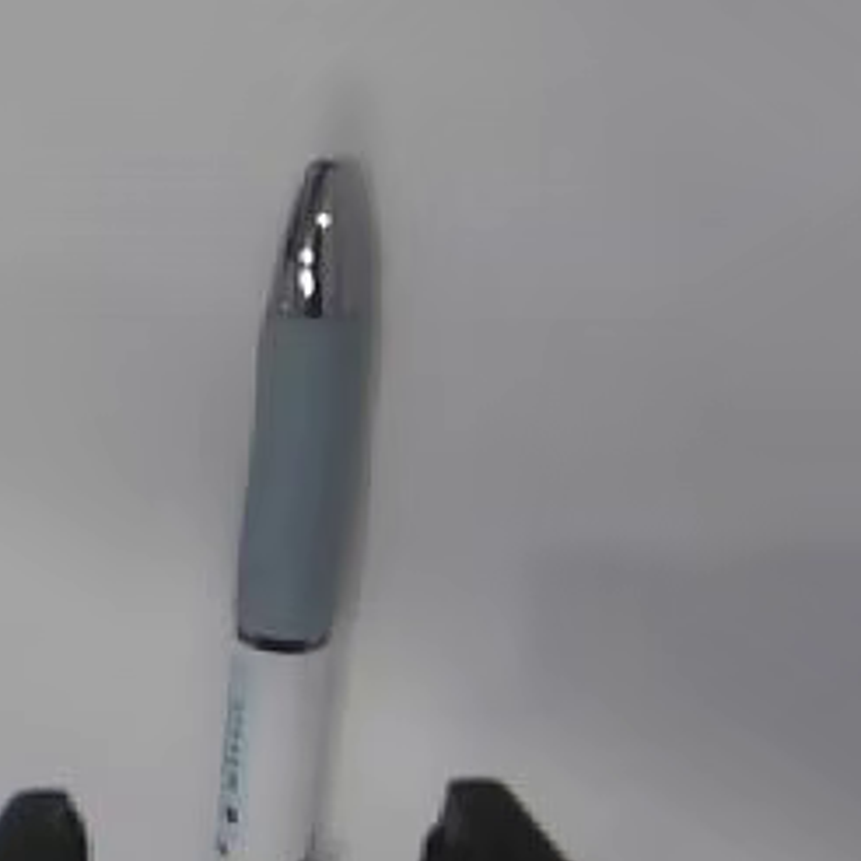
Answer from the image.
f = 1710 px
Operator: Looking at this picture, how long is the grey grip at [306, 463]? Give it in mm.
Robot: about 38mm
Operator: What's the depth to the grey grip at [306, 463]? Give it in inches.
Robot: about 7.5in
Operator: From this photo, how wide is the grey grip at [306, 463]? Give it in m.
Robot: about 0.012m
